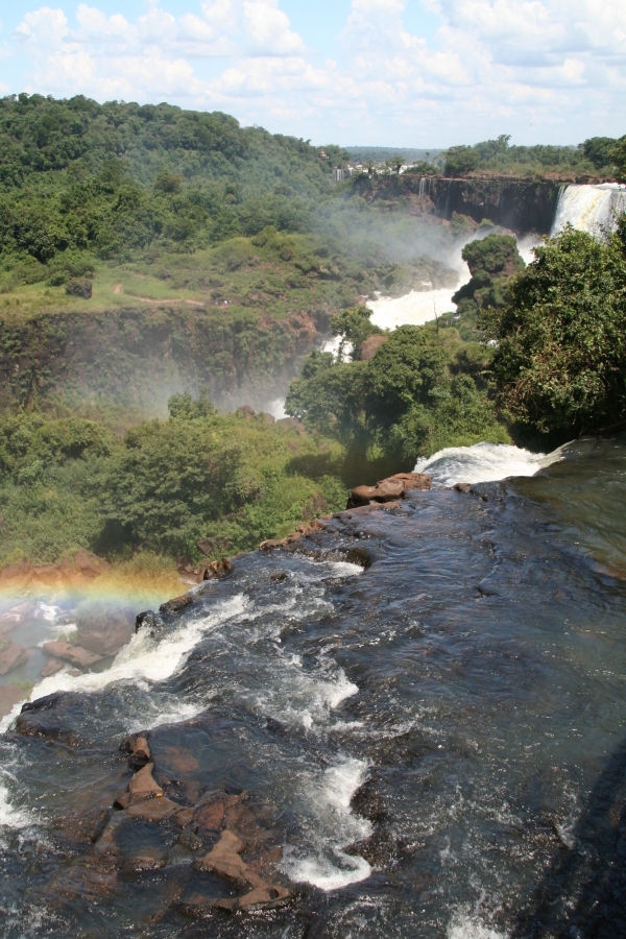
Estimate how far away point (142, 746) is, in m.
9.422
